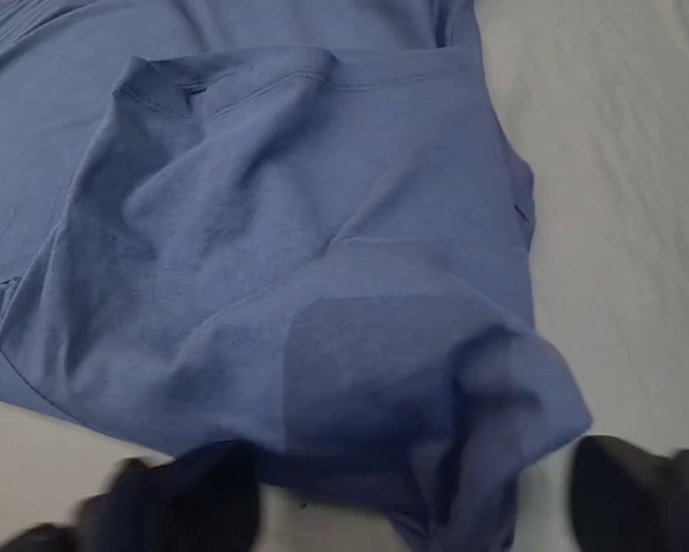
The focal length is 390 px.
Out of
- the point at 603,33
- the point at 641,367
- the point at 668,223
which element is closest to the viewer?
the point at 641,367

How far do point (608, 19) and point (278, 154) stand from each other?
279mm

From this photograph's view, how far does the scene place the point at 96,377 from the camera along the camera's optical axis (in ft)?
0.58

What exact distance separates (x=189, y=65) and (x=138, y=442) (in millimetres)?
217

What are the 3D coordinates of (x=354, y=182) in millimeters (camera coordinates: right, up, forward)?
(4, 49, 199)

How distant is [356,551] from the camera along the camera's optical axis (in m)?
0.11

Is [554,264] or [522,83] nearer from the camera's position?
[554,264]

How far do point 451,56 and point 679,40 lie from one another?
10.20 inches

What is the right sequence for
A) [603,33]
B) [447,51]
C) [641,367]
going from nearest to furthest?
[641,367] → [447,51] → [603,33]

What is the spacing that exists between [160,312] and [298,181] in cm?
10.0

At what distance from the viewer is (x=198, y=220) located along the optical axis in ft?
0.55

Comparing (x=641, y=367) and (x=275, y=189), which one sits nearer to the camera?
(x=641, y=367)

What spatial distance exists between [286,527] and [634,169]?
0.23m

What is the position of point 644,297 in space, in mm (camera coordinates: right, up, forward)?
(127, -10, 131)

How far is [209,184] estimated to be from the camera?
0.520 ft

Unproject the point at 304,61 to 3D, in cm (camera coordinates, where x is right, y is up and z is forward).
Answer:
(-2.3, 10.4, 17.2)

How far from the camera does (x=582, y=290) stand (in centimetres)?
13.5

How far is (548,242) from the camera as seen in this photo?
0.471ft

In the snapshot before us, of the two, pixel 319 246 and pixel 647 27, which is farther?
pixel 647 27

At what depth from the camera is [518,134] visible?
0.17 metres

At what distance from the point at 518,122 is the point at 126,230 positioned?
8.57 inches

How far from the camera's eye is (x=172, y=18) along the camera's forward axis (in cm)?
22.1

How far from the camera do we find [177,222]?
183 millimetres
